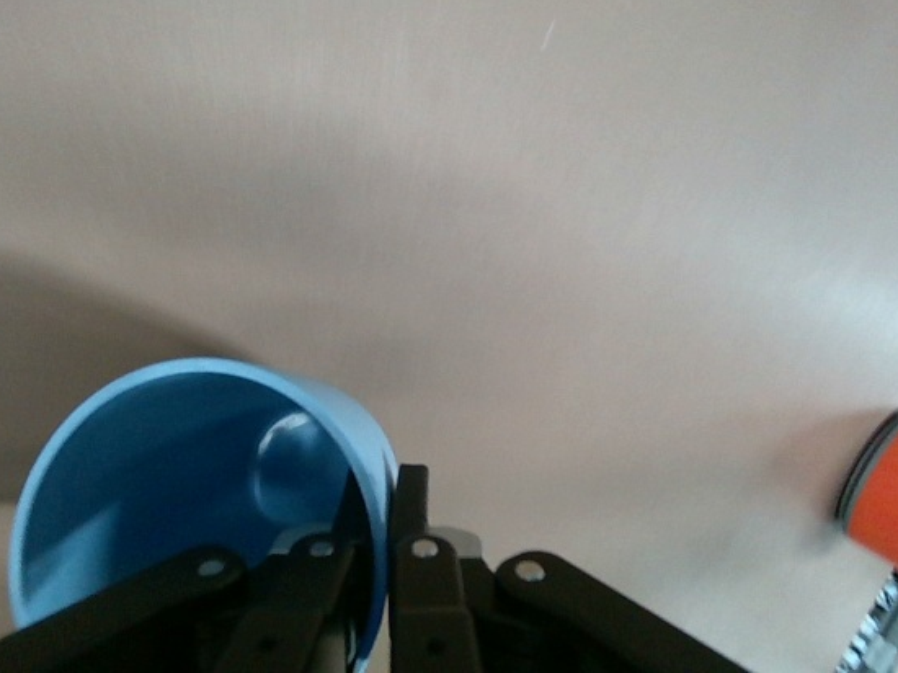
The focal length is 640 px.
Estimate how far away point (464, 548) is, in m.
0.130
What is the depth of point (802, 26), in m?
0.348
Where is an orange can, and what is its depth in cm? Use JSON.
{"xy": [892, 497], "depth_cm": 58.4}
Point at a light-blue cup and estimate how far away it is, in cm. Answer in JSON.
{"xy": [203, 451], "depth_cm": 18.9}
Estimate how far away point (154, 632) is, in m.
0.099
